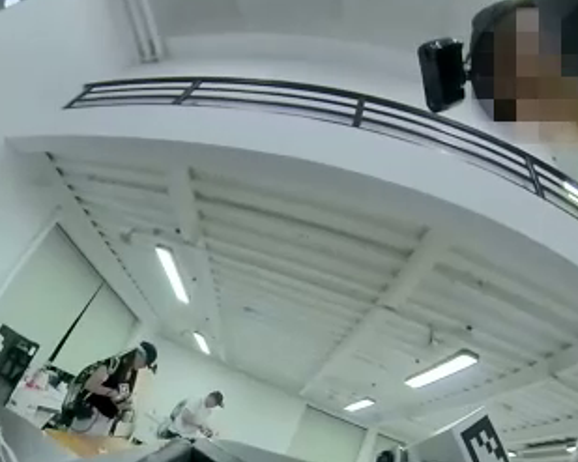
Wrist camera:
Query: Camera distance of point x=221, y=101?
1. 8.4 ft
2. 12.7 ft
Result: 1. 8.4 ft
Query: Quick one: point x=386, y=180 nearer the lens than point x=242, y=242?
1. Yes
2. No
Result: 1. Yes
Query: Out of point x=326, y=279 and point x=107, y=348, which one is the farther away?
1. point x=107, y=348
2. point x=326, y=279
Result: 1. point x=107, y=348
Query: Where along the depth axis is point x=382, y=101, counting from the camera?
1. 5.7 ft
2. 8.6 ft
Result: 2. 8.6 ft
